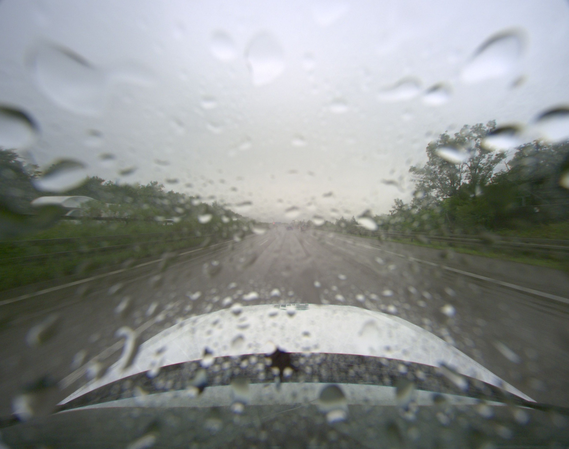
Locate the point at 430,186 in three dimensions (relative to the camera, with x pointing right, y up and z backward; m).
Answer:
(23.76, 6.17, -35.74)

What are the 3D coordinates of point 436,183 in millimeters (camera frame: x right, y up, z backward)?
(24802, 6545, -35792)

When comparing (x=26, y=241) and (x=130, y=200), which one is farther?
(x=130, y=200)

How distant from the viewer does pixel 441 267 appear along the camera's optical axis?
7327 millimetres

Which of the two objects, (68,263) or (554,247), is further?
(554,247)

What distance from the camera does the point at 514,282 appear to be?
5.45 m

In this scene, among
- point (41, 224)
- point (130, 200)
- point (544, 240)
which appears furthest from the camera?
point (130, 200)

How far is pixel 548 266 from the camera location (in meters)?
7.20

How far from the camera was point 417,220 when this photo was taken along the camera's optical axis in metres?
23.0

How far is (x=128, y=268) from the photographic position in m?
8.84

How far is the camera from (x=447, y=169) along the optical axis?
3758 cm

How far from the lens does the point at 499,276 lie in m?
6.09

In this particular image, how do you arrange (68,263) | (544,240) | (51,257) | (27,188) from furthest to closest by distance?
(27,188) > (544,240) > (68,263) > (51,257)

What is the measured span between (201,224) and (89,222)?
8518 mm

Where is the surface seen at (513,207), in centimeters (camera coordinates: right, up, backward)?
(1176, 79, -1111)

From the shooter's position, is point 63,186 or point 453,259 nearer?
point 453,259

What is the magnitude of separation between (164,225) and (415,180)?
41.8m

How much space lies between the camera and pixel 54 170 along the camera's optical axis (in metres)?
29.5

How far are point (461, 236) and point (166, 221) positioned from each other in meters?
18.7

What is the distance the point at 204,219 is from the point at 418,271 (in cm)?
1692

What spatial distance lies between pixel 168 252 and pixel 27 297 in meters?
6.95

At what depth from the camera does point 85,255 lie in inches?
281

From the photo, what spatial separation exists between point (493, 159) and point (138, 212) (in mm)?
45632
